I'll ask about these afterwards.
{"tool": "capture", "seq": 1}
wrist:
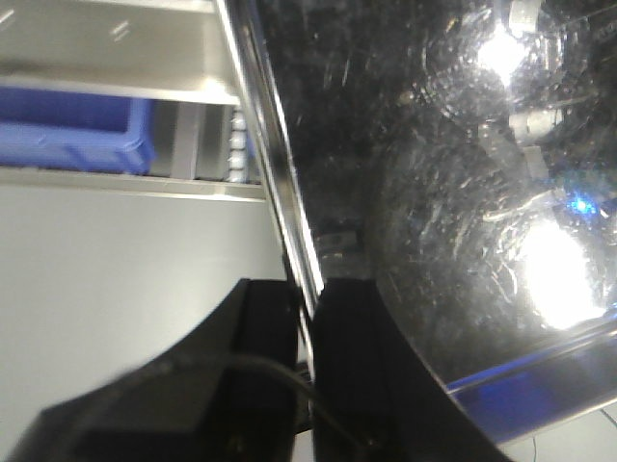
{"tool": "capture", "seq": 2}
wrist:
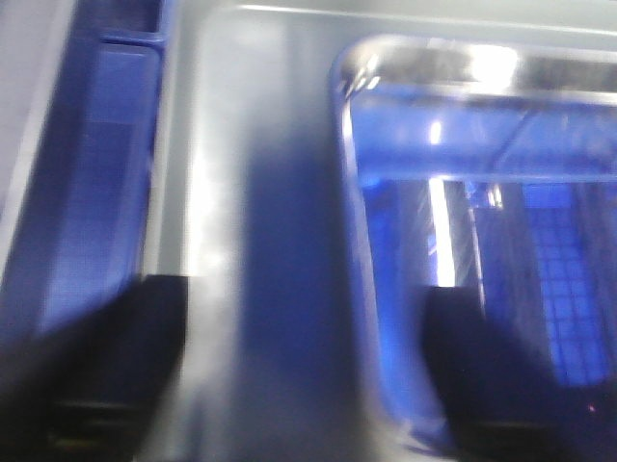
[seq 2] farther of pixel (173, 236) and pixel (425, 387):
Pixel (173, 236).
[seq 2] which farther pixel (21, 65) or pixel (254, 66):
Pixel (254, 66).
